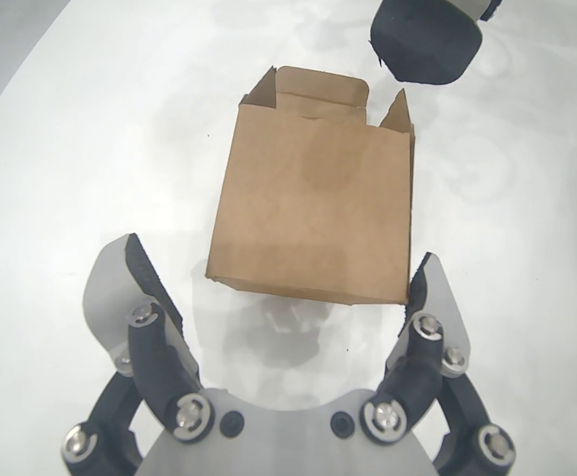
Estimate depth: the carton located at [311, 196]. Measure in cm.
9.8

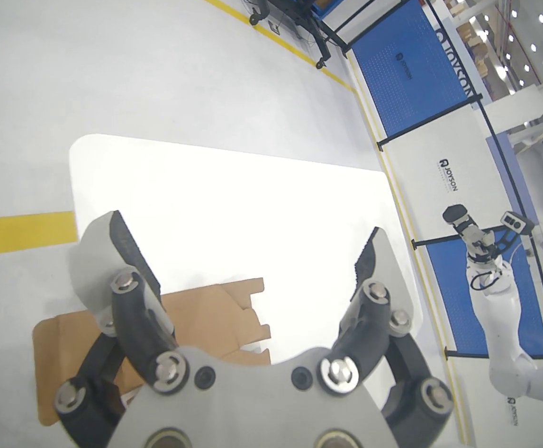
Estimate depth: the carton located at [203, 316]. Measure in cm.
23.4

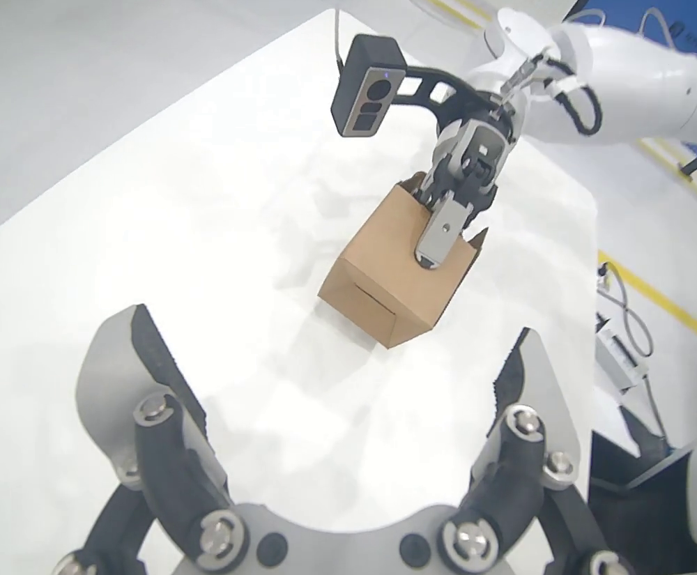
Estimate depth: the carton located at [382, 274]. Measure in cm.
23.5

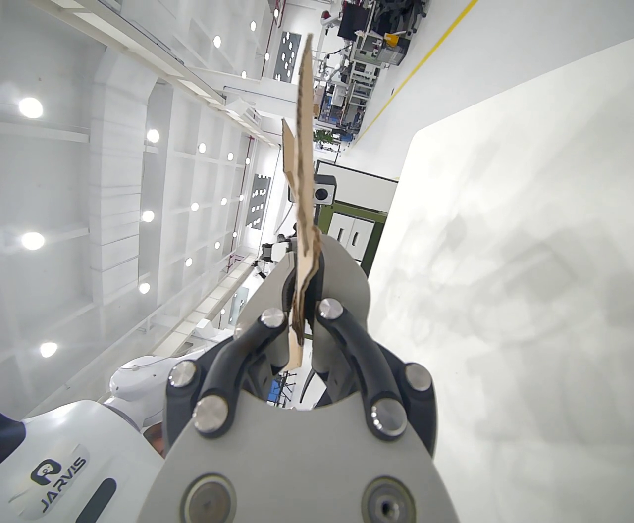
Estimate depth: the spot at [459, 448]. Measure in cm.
22.6

